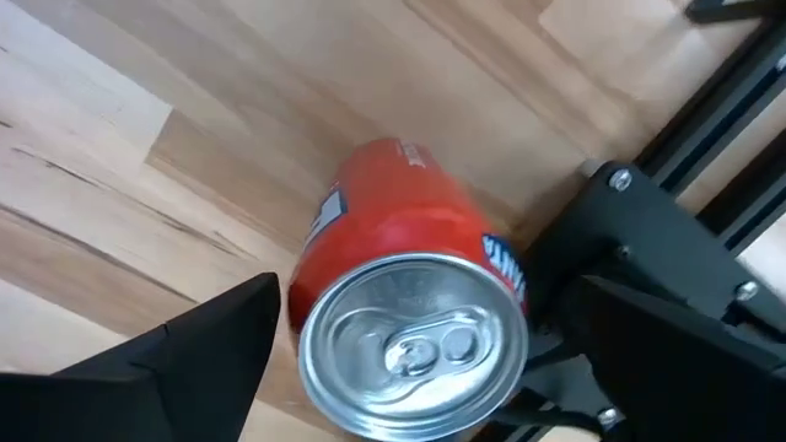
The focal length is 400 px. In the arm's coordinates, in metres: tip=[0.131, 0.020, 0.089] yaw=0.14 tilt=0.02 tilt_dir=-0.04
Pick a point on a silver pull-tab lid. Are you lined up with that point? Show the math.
Silver pull-tab lid: at (412, 325)
Spot straight below the gripper: (439, 288)
Offset right in the picture ≈ -0.008 m
Offset up in the picture ≈ -0.004 m
Picture right, in the arm's axes = (cos(yaw), sin(yaw)) = (cos(0.14), sin(0.14)) = (0.990, 0.140)
Picture up, in the arm's axes = (-sin(yaw), cos(yaw)) = (-0.140, 0.990)
Move = offset right * picture right + offset up * picture up = -0.008 * (0.990, 0.140) + (-0.004) * (-0.140, 0.990) = (-0.007, -0.005) m
New position = tip + move = (0.131, 0.020) + (-0.007, -0.005) = (0.124, 0.015) m
Distance to move = sqrt((-0.007)^2 + (-0.005)^2) = 0.009 m
Lined up (within 0.02 m)? 0.009 < 0.02, so yes
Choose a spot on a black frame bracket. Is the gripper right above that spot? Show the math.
Black frame bracket: at (669, 265)
Spot straight below the gripper: (439, 288)
Offset right in the picture ≈ 0.131 m
Offset up in the picture ≈ -0.038 m (as if seen from straight overhead; perspective puts the point's pixel above the landing spot)
Picture right, in the arm's axes = (cos(yaw), sin(yaw)) = (cos(0.14), sin(0.14)) = (0.990, 0.140)
Picture up, in the arm's axes = (-sin(yaw), cos(yaw)) = (-0.140, 0.990)
Move = offset right * picture right + offset up * picture up = 0.131 * (0.990, 0.140) + (-0.038) * (-0.140, 0.990) = (0.135, -0.019) m
New position = tip + move = (0.131, 0.020) + (0.135, -0.019) = (0.266, 0.001) m
Distance to move = sqrt(0.135^2 + (-0.019)^2) = 0.136 m
Lined up (within 0.02 m)? 0.136 >= 0.02, so no
